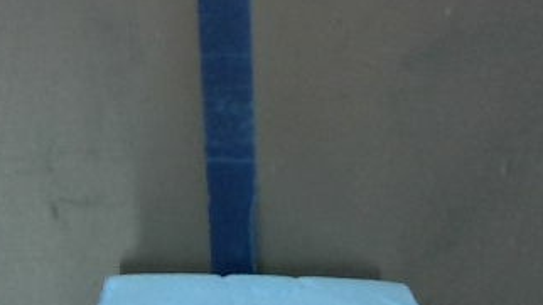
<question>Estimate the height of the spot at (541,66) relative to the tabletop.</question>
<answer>Around 0.0 cm</answer>
